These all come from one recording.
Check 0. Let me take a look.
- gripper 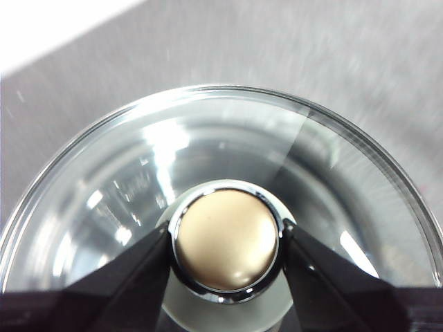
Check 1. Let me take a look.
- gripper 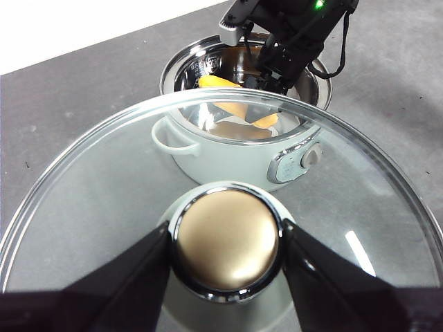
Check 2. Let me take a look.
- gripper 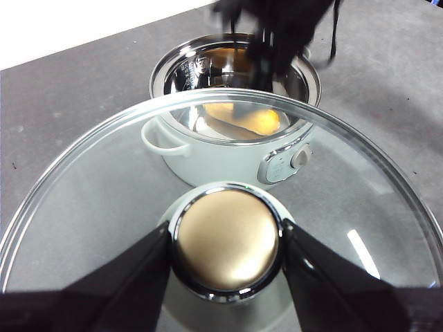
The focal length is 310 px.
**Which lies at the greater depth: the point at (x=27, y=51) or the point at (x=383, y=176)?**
The point at (x=27, y=51)

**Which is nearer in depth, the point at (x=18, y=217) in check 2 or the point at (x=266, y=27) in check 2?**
The point at (x=18, y=217) in check 2

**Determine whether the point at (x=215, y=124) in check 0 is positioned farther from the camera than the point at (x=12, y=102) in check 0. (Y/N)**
N

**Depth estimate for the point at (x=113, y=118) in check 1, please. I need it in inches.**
7.3 inches

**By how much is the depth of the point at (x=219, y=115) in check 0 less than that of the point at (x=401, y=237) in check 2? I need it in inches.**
8.7 inches

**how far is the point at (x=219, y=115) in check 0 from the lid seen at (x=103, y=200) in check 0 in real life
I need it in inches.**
4.0 inches

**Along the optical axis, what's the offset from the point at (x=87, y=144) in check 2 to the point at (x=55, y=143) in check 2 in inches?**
15.3 inches

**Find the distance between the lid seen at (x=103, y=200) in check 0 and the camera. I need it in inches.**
8.7 inches

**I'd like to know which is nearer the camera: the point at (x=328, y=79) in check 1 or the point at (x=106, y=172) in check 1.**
The point at (x=328, y=79) in check 1

